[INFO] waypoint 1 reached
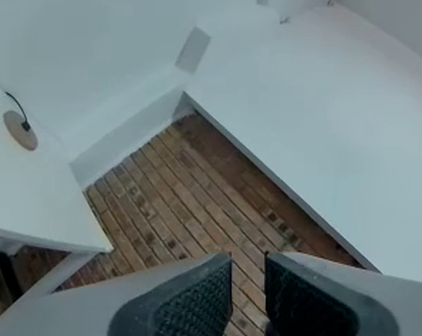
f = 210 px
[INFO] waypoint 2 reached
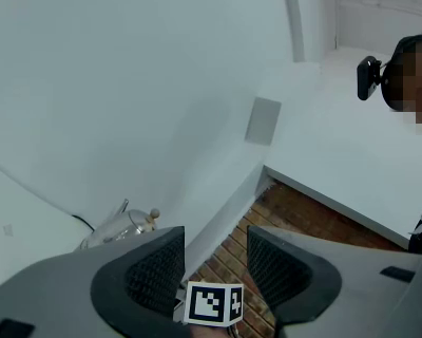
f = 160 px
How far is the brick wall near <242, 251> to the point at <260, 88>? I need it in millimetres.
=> 799 millimeters
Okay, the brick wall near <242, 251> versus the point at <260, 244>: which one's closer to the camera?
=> the point at <260, 244>
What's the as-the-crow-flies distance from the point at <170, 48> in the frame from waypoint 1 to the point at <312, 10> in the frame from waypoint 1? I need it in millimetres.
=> 1292 millimeters
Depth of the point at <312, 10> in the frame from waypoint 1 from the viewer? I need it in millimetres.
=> 1359 millimeters
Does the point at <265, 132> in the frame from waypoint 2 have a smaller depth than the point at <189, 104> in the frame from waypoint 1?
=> yes
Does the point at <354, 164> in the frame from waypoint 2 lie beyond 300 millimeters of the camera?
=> yes
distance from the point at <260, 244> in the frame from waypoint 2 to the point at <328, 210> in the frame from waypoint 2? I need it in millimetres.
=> 759 millimeters
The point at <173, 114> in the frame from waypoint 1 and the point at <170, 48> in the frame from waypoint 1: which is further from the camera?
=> the point at <173, 114> in the frame from waypoint 1
